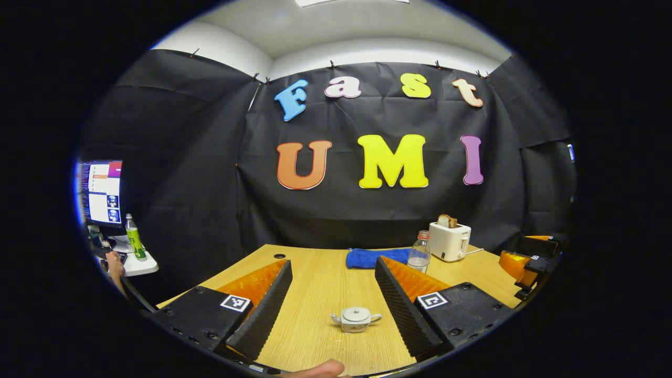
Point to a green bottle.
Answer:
(135, 245)

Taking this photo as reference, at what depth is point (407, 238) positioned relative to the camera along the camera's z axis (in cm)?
74.9

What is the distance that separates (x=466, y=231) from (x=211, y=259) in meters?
1.218

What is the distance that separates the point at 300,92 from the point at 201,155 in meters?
0.770

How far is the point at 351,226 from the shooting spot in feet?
2.582

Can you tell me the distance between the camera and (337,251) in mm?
773

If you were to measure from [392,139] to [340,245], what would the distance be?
664 mm

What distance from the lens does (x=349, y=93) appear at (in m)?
0.865

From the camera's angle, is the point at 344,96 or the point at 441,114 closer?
the point at 441,114

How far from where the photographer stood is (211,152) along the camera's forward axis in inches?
28.31

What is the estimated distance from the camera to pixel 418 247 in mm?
352

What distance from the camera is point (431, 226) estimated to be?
661 millimetres

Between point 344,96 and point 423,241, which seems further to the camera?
point 344,96

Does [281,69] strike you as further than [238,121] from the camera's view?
Yes

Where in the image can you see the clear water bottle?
(420, 253)

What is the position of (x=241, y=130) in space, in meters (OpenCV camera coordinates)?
(-0.593, -0.443, 0.890)

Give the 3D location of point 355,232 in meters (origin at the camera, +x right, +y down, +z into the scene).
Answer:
(0.102, 0.224, 0.785)

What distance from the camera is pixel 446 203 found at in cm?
70.9

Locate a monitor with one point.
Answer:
[101, 192]

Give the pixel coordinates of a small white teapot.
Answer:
(355, 319)

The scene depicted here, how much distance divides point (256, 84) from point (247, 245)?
4.314ft
